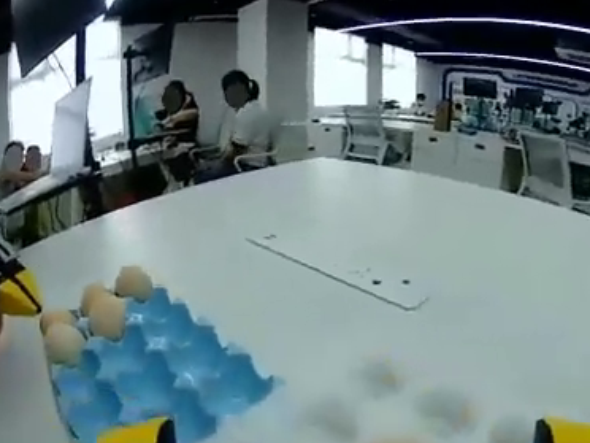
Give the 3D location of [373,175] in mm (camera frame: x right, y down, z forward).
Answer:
(209, -128, 886)

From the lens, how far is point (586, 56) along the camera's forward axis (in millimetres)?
3422

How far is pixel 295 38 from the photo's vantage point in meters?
4.121

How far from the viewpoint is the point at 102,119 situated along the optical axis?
3.725 meters

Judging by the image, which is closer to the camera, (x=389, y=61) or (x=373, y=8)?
(x=373, y=8)

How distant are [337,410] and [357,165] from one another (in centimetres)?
92.9

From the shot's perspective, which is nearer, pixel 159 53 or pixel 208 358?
pixel 208 358

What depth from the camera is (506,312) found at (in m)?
0.282

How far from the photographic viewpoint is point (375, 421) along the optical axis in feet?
0.525

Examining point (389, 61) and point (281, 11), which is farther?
point (389, 61)

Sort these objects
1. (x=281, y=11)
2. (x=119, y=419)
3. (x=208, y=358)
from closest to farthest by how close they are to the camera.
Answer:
(x=119, y=419), (x=208, y=358), (x=281, y=11)

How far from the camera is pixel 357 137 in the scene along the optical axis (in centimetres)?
301.1

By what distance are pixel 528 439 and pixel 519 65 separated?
6914mm

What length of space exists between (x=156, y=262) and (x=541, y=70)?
684.5cm

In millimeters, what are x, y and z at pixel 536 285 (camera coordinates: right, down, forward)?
(291, 69, 323)

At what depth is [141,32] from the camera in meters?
3.794

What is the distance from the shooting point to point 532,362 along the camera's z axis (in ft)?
0.691

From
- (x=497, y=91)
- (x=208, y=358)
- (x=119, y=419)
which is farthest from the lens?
(x=497, y=91)

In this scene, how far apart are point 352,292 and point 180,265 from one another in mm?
241

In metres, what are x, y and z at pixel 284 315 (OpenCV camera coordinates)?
(-0.011, 0.090, 0.318)

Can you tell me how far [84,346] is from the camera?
226 millimetres

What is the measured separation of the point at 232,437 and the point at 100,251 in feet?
1.610

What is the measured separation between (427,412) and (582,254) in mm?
444
